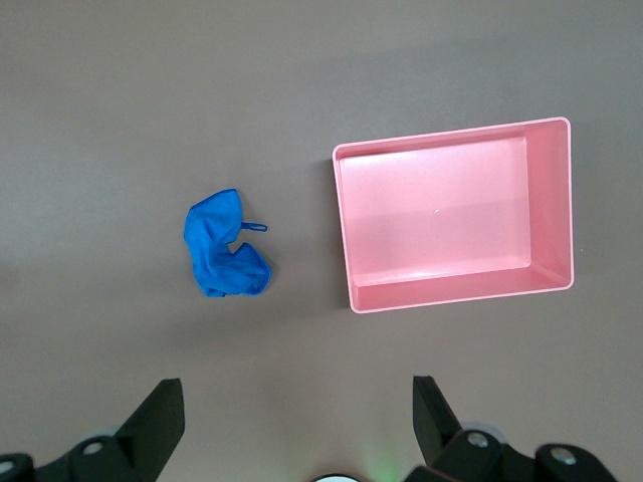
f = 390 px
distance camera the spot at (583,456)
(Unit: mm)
94 mm
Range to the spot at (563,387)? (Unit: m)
0.683 m
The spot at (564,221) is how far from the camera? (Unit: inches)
21.6 in
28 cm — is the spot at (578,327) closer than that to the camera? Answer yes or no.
no
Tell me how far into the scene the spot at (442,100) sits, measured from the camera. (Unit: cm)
60.5 cm
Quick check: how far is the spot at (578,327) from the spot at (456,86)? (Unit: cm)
45.7 cm
